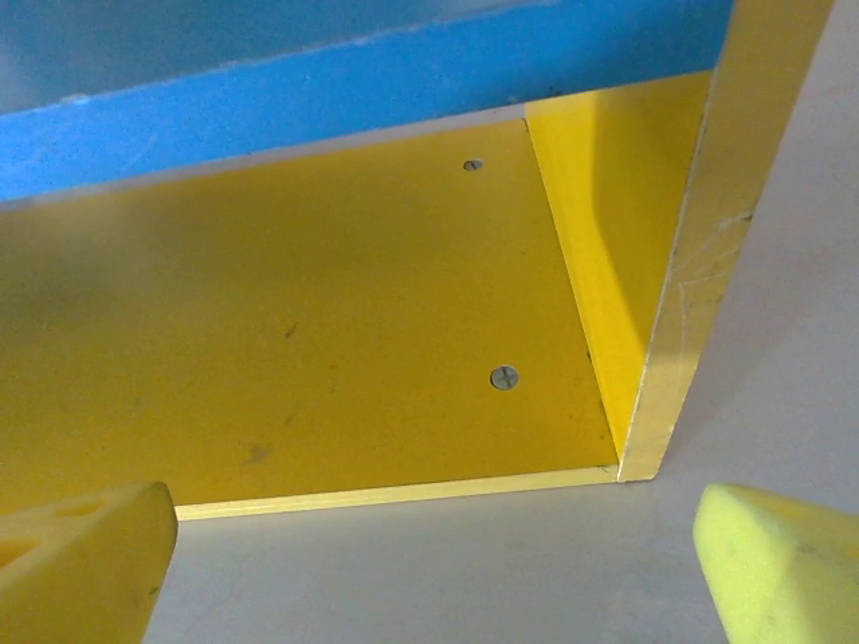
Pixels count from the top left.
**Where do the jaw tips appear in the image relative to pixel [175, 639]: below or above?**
Above.

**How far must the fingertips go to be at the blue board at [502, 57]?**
2.9 in.

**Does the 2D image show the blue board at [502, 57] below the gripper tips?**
No.

